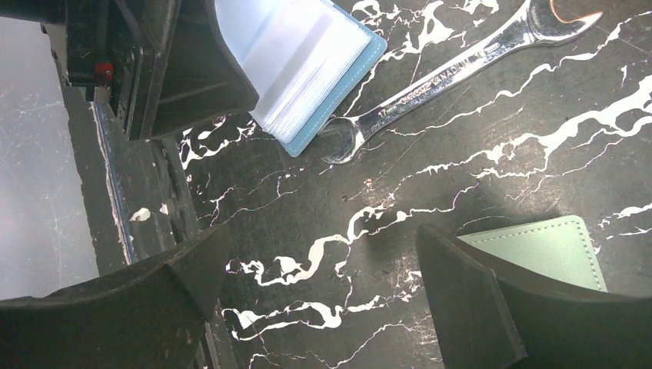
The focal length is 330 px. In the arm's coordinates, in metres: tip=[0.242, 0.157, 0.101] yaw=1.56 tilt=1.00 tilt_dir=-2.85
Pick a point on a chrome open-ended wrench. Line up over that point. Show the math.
Chrome open-ended wrench: at (535, 27)
Going straight down, the gripper lands at: (375, 222)
Error right in the image ~ 0.099 m
Error up in the image ~ 0.114 m
Image right, in the arm's axes = (cos(yaw), sin(yaw)) = (cos(1.56), sin(1.56)) = (0.011, 1.000)
Image up, in the arm's axes = (-sin(yaw), cos(yaw)) = (-1.000, 0.011)
Move = error right * image right + error up * image up = 0.099 * (0.011, 1.000) + 0.114 * (-1.000, 0.011) = (-0.113, 0.100) m
New position = tip + move = (0.242, 0.157) + (-0.113, 0.100) = (0.129, 0.257) m
Distance to move = sqrt((-0.113)**2 + 0.100**2) = 0.151 m
Lined up already (within 0.02 m)? 0.151 >= 0.02, so no
